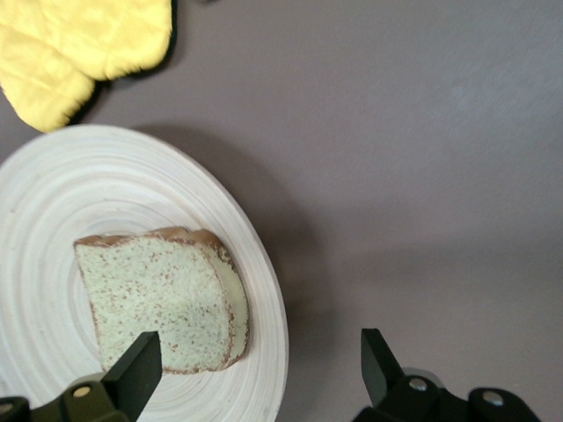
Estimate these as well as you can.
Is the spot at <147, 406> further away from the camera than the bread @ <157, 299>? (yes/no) Yes.
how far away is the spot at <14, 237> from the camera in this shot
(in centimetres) ~29.8 cm.
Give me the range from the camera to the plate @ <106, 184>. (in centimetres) ~26.6 cm.
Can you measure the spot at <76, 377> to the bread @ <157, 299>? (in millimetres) ~142 mm.
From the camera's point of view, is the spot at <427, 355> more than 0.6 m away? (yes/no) No.
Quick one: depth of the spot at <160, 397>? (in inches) ~11.6 in.
